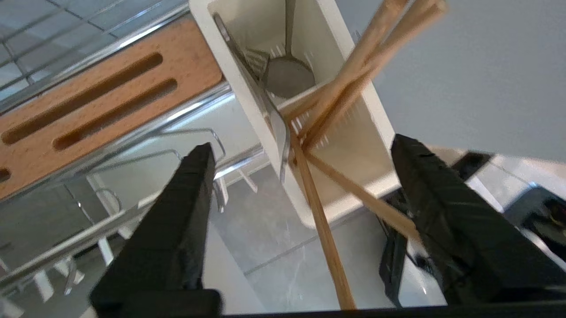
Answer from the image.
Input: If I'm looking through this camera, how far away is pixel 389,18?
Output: 4.3 in.
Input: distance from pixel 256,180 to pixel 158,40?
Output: 20.7 in.
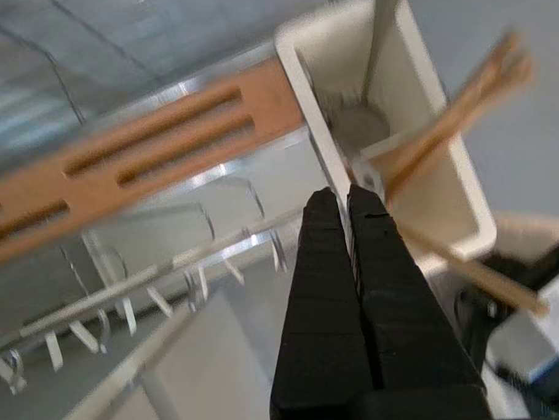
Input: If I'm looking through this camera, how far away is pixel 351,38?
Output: 10.8 in.
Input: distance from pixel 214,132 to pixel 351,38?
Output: 4.4 in.
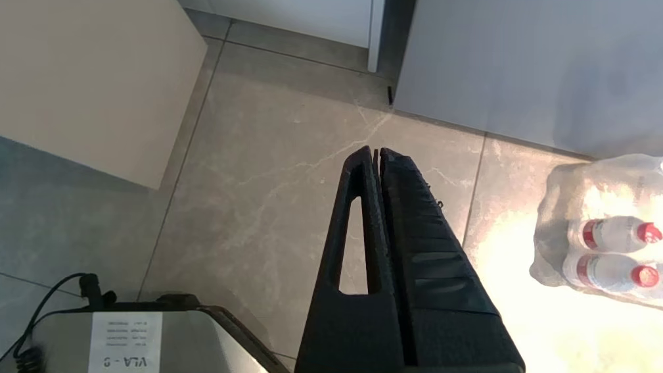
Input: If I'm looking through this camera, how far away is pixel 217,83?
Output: 32.2 in.
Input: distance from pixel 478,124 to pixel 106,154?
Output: 23.6 in.
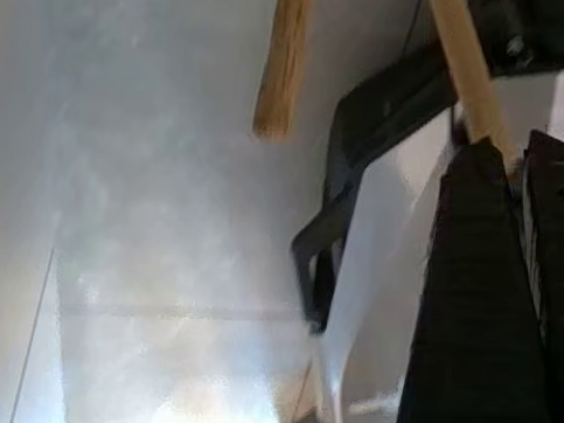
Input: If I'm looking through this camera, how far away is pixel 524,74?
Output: 24.4 in.
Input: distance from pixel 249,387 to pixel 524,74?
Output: 33.2 in.
